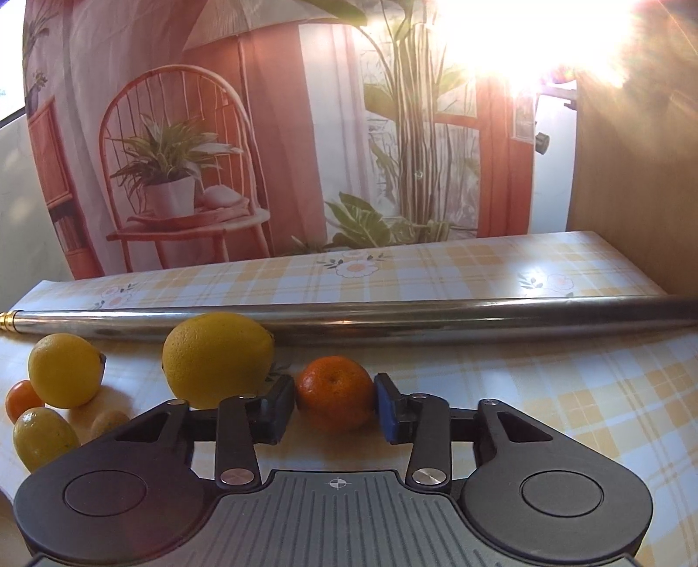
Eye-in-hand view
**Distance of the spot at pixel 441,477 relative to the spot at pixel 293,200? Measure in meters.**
Approx. 0.591 meters

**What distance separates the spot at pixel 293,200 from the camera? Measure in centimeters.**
Approx. 59.1 centimeters

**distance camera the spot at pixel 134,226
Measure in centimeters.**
Approx. 66.5 centimeters

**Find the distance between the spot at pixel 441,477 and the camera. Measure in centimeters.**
Approx. 5.7 centimeters

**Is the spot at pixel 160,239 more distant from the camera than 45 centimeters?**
Yes

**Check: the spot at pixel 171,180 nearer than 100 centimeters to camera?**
Yes

